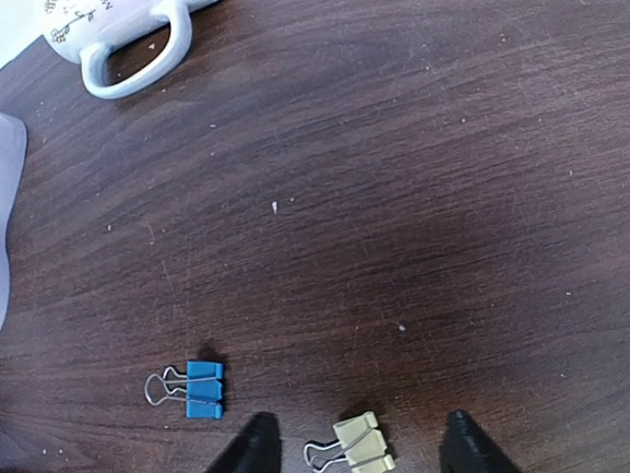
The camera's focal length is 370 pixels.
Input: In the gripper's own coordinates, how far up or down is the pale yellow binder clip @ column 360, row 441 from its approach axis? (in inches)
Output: It's 1.6 in down.
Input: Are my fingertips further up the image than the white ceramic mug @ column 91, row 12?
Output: No.
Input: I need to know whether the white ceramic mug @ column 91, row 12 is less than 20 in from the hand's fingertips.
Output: Yes.
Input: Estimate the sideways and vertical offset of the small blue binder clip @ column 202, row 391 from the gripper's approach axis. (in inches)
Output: It's 2.7 in left and 1.4 in down.
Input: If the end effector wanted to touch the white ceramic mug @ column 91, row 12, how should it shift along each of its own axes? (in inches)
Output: It's 6.5 in left, 5.8 in up and 5.5 in forward.
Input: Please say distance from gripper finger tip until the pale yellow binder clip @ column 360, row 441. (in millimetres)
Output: Something like 46 mm.
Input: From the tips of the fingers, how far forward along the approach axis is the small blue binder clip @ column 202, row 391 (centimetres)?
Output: Around 4.0 cm forward.
